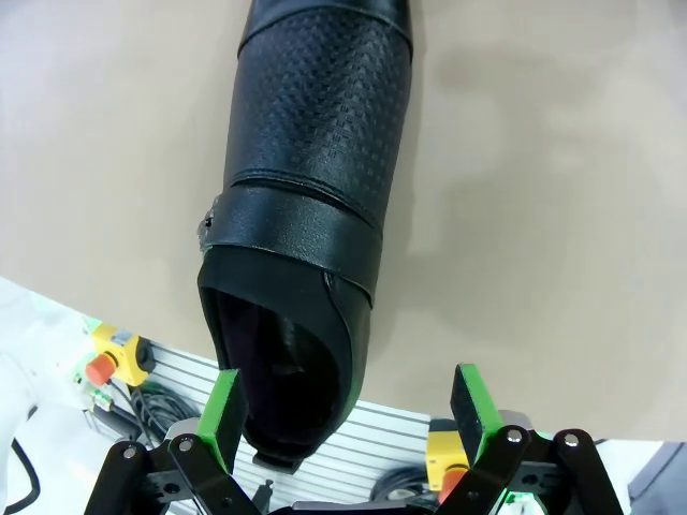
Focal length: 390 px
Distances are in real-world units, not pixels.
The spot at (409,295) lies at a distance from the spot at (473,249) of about 4.7 cm.
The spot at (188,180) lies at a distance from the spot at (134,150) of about 4.9 cm.
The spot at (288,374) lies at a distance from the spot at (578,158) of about 18.0 cm.
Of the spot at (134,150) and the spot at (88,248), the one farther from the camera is the spot at (88,248).
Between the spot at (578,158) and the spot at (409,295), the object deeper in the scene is the spot at (409,295).
